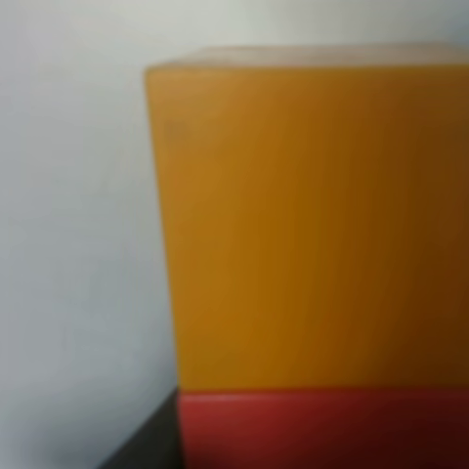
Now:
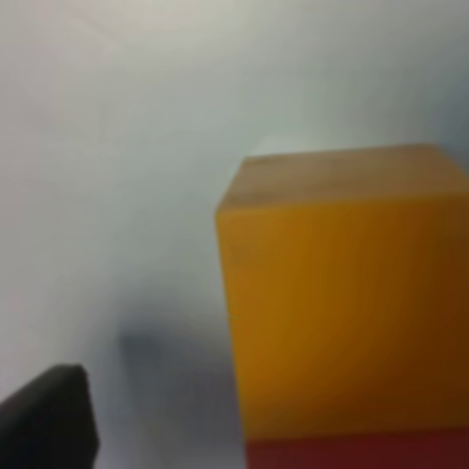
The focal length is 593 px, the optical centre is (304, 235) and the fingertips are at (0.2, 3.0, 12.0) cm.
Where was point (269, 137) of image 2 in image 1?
[238, 31]
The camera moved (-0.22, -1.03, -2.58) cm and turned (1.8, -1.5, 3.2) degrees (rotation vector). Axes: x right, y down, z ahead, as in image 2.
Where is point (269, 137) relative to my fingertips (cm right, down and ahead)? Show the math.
Match in image 1: (238, 31)
Lens distortion: small
Without the rotation = (238, 31) rotated by (-1.8, 1.5, -3.2) degrees = (244, 56)
Shift in y = 56 - 137 = -81 px
Pixels from centre = 56 - 235 = -179 px
Depth = (focal length * move down - pixels from centre * move ahead) / shift = (593 * (-1.03) - (-179) * (-2.58)) / (-81) = (-610.79 - 461.82) / (-81) = -1072.61 / (-81) = 13.2 cm
Right of the camera = (x - centre x) * depth / focal length = (269 - 304) * 13.2 / 593 = -0.8 cm
Down from the camera = (y - centre y) * depth / focal length = (137 - 235) * 13.2 / 593 = -2.2 cm
From the fingertips = (right, down, depth) - fingertips = (-0.8, -2.2, 13.2) - (0.2, 3.0, 12.0) = (-1.0, -5.2, 1.2) cm
Would closing now pinch that exact spot? no
